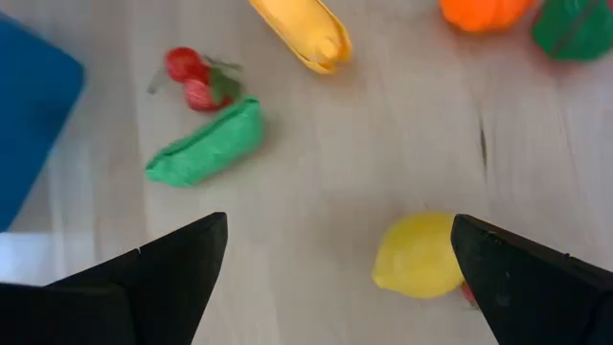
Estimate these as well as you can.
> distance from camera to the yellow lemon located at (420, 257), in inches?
Close to 5.7 in.
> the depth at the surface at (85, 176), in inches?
About 9.5 in from the camera.
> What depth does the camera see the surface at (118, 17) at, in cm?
Estimated at 25.0 cm.
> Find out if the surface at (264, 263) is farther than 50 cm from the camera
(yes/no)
no
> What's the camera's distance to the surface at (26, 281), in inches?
I'd estimate 9.6 in.
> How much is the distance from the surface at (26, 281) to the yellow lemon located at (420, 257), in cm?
About 29.8 cm apart.
